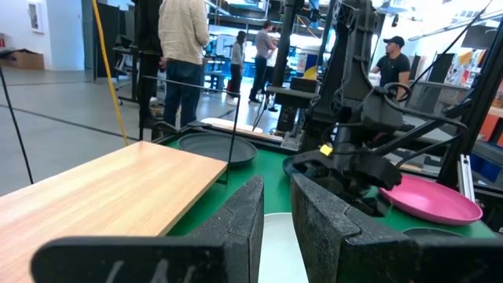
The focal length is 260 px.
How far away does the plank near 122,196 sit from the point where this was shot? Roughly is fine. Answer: roughly 363 millimetres
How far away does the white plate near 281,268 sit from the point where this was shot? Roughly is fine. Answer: roughly 334 millimetres
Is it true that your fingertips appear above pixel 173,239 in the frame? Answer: yes
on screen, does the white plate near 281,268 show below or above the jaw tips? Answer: below
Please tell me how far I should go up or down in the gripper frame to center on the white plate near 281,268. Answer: 213 millimetres down
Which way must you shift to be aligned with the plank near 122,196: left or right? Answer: left
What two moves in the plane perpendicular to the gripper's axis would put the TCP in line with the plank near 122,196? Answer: 198 millimetres to the left / 138 millimetres down
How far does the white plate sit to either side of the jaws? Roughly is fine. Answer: 26 millimetres to the right
